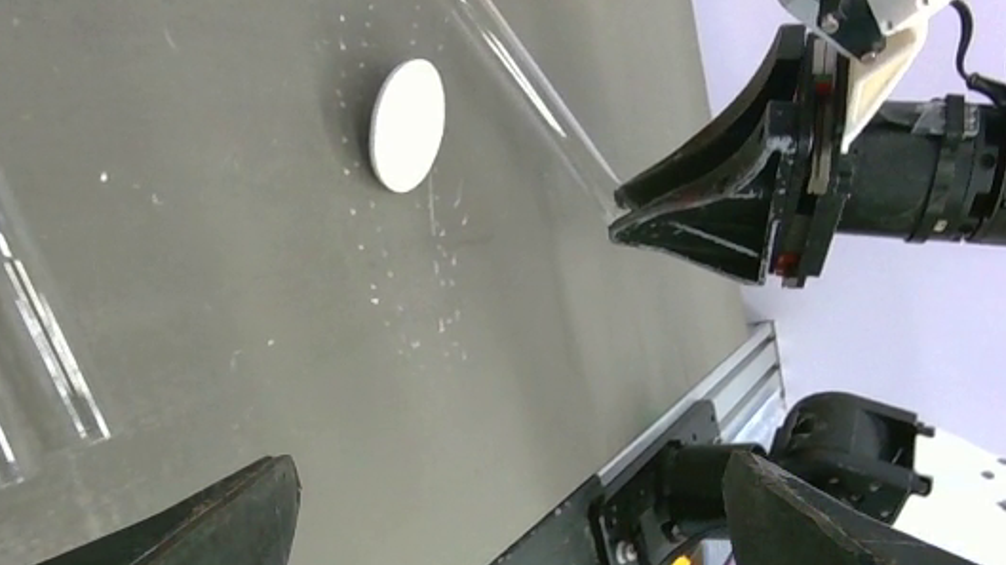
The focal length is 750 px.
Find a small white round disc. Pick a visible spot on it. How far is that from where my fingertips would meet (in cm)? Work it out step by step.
Where the fingertips would meet: at (506, 474), depth ~ 14.9 cm
Small white round disc: at (409, 109), depth ~ 30.1 cm
Ahead = object depth - fingertip depth = 30.1 - 14.9 = 15.2 cm
Right of the fingertips ~ -3.8 cm
Down from the fingertips ~ -12.8 cm
Straight-line distance = sqrt(ahead**2 + right**2 + down**2) = sqrt(15.2**2 + (-3.8)**2 + (-12.8)**2) = 20.2 cm
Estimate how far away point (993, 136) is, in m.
0.29
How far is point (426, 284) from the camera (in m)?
0.33
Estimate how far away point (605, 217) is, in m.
0.47
